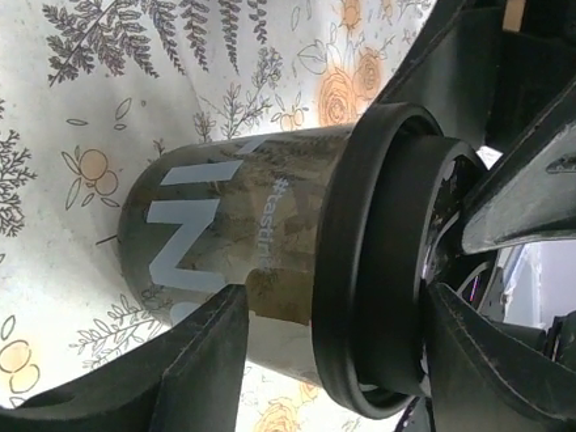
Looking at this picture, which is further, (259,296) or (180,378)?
(259,296)

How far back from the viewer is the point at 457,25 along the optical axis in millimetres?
201

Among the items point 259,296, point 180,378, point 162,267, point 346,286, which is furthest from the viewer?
point 162,267

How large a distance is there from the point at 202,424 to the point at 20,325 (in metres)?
0.097

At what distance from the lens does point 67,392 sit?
80mm

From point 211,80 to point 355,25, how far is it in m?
0.123

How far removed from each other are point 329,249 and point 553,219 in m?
0.086

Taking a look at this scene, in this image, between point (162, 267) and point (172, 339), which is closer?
point (172, 339)

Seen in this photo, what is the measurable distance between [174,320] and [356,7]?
211mm

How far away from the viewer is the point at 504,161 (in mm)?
155

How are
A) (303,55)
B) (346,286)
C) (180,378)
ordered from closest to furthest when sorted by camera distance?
(180,378) → (346,286) → (303,55)

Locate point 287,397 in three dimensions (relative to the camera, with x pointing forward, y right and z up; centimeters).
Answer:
(28.5, 0.0, -9.2)

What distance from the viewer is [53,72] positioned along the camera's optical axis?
0.568ft

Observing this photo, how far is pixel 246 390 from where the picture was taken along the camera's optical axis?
258mm

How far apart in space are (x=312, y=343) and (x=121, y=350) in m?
0.093

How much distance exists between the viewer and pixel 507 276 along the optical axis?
628 mm

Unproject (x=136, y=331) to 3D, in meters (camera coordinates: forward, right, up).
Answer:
(0.205, -0.053, -0.041)

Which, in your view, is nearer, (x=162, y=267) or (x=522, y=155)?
(x=522, y=155)

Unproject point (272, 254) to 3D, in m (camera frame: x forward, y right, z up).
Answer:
(0.145, -0.003, -0.010)

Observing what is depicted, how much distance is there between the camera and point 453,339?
0.101 m

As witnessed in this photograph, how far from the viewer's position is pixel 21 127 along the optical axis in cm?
16.7

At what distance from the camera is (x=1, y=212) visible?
0.164 metres

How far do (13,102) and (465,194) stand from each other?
0.129 metres
